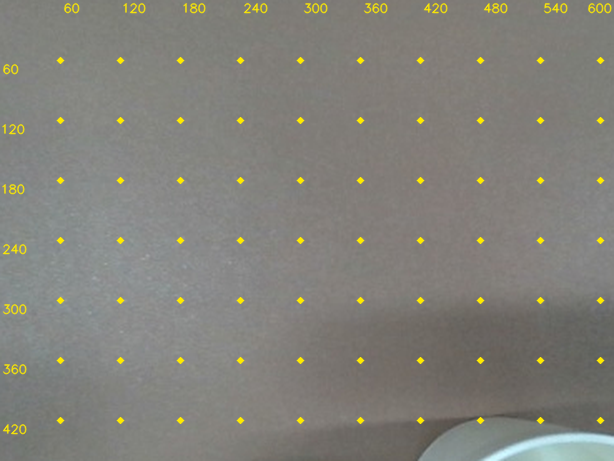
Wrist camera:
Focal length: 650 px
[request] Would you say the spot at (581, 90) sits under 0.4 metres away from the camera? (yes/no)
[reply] yes
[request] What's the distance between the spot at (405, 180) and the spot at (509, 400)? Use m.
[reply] 0.082
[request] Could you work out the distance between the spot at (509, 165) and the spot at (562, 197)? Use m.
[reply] 0.021
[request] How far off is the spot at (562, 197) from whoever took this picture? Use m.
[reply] 0.211
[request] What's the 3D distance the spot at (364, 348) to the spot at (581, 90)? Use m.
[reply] 0.114
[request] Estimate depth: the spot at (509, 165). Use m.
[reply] 0.214
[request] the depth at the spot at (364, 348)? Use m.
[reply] 0.211
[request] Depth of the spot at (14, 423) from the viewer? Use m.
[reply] 0.217
